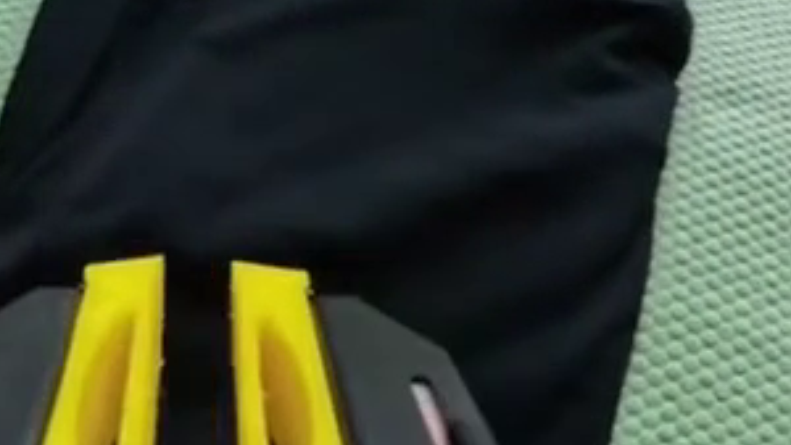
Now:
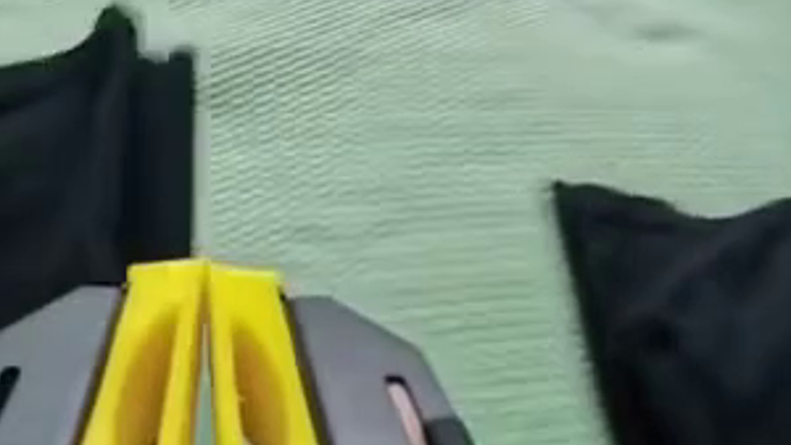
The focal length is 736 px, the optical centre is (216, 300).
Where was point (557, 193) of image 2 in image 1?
out of view
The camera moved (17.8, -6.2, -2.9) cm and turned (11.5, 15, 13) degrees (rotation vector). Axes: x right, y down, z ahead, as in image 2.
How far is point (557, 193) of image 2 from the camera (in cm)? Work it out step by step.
Same point in image 1: out of view, so can't triangulate
Depth: about 40.8 cm
